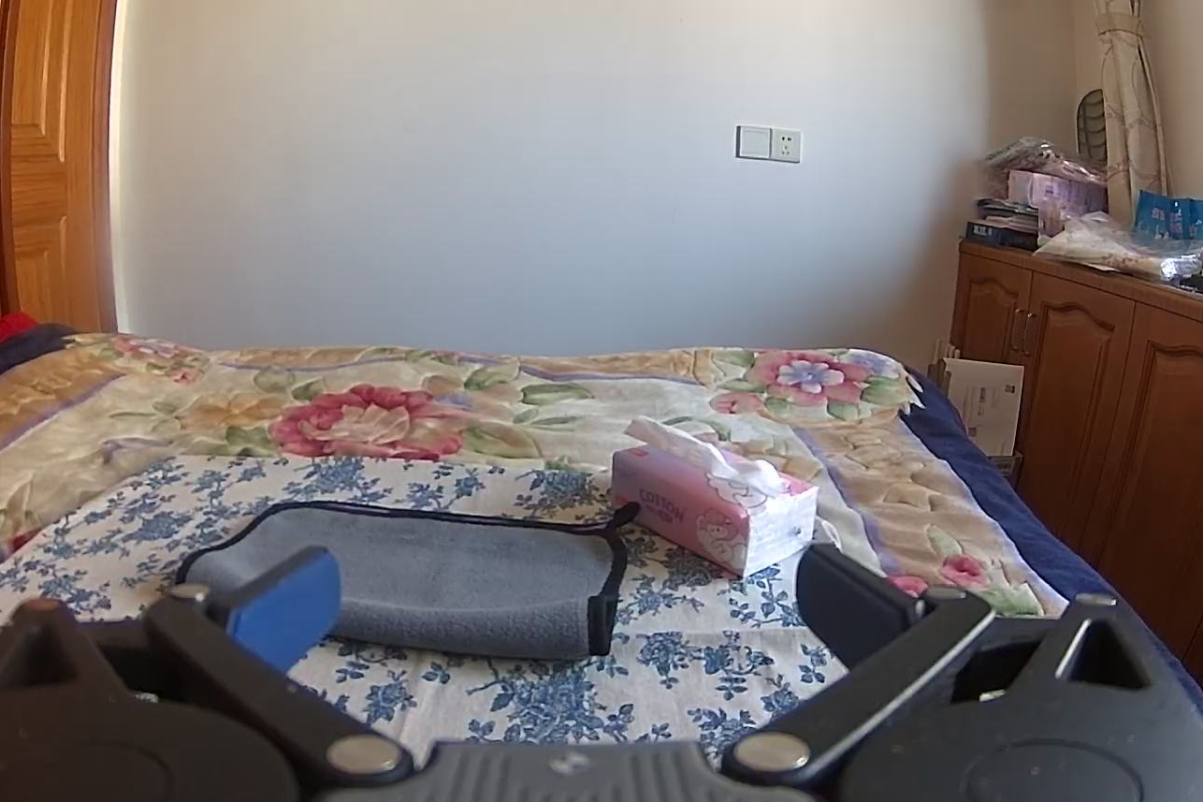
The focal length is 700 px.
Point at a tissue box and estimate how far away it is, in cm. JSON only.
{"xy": [742, 528], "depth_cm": 48.7}
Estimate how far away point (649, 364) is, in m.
1.065
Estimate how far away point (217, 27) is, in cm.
163.7
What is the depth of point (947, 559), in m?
0.552
